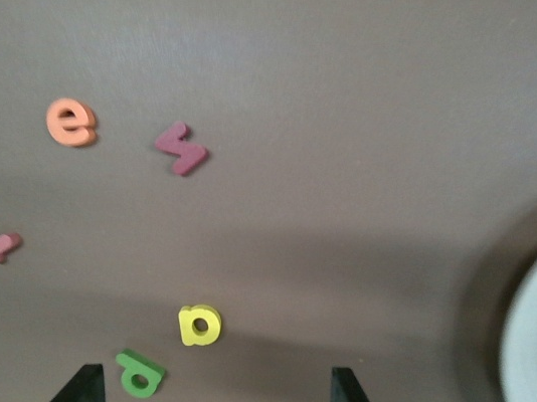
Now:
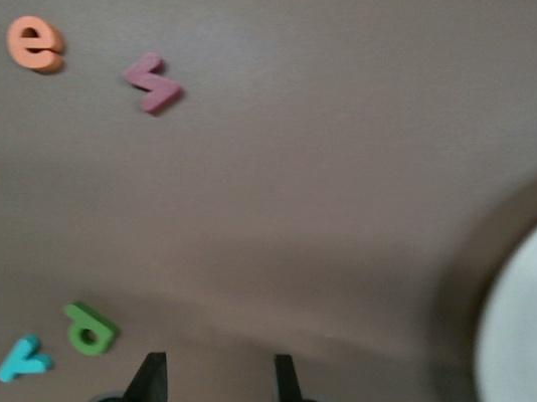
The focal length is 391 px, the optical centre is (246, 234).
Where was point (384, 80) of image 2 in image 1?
[392, 129]
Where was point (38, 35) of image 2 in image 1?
[74, 115]
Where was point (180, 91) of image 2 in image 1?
[207, 154]
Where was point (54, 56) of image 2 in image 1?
[89, 132]
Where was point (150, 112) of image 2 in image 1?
[181, 174]
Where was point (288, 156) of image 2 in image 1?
[310, 203]
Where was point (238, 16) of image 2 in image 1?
[255, 82]
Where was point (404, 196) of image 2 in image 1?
[419, 230]
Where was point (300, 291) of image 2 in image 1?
[331, 323]
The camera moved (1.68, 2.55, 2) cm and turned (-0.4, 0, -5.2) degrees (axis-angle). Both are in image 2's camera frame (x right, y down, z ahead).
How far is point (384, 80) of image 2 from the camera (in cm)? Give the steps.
Same point in image 1: (392, 129)
Lens distortion: small
Without the rotation = (392, 129) rotated by (0.4, 0, 5.2) degrees = (401, 140)
Disparity in y = 140 - 80 = 60 px
Pixels from centre = 140 - 234 = -94 px
Depth = (focal length · move down - pixels from centre · move ahead) / disparity = (391 · 2.55 - (-94) · 2) / 60 = (997.05 - (-188)) / 60 = 1185.05 / 60 = 19.8 cm
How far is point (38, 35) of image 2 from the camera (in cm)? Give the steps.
Same point in image 1: (74, 115)
Lens distortion: small
Without the rotation = (74, 115) rotated by (0.4, 0, 5.2) degrees = (85, 97)
Disparity in y = 97 - 35 = 62 px
Pixels from centre = 97 - 234 = -137 px
Depth = (focal length · move down - pixels from centre · move ahead) / disparity = (391 · 2.55 - (-137) · 2) / 62 = (997.05 - (-274)) / 62 = 1271.05 / 62 = 20.5 cm
